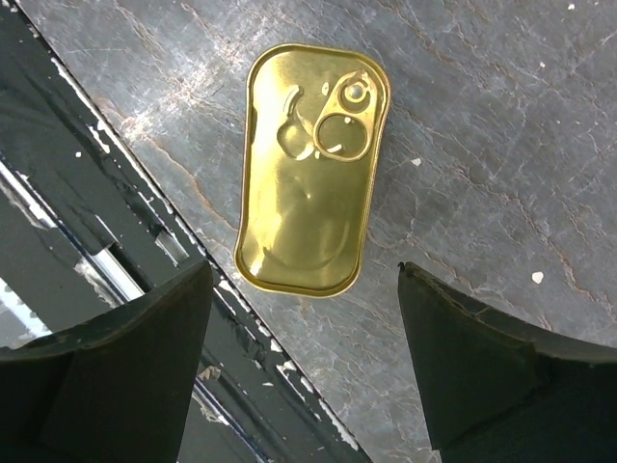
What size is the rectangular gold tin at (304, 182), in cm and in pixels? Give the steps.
True size ≈ 10.0 cm
Edge pixels: (288, 292), (325, 48)
Size in pixels = √((325 − 288)² + (292 − 48)²) = 247 px
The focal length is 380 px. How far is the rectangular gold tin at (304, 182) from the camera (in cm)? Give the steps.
Distance from the camera = focal length × true size / size in pixels = 380 × 10.0 / 247 = 15.4 cm
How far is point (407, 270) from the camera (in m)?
0.14
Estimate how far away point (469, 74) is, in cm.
18.4
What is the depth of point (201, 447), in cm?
25.3
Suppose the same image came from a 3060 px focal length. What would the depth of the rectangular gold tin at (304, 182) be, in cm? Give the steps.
Distance from the camera = focal length × true size / size in pixels = 3060 × 10.0 / 247 = 123.9 cm
